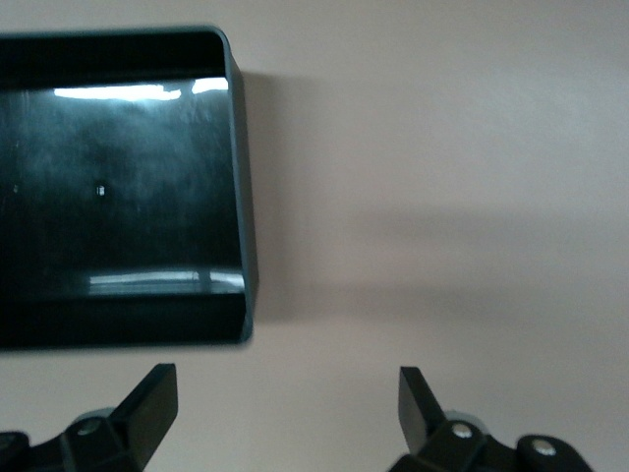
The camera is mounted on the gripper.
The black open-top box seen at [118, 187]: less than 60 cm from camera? yes
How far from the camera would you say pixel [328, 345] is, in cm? 42.2 cm
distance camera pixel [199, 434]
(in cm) 44.7 cm
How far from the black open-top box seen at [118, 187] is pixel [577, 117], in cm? 46.2 cm
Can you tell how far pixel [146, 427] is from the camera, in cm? 12.4 cm
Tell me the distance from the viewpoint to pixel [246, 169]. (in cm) 35.5 cm
